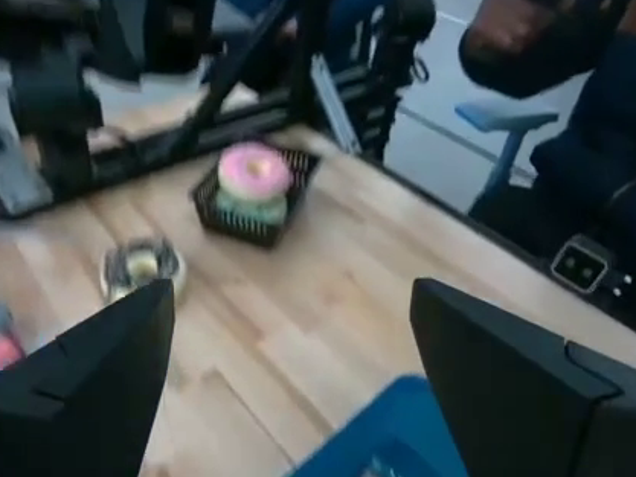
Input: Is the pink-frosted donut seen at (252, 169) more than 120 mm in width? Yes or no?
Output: no
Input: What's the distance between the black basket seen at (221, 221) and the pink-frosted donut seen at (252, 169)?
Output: 69 mm
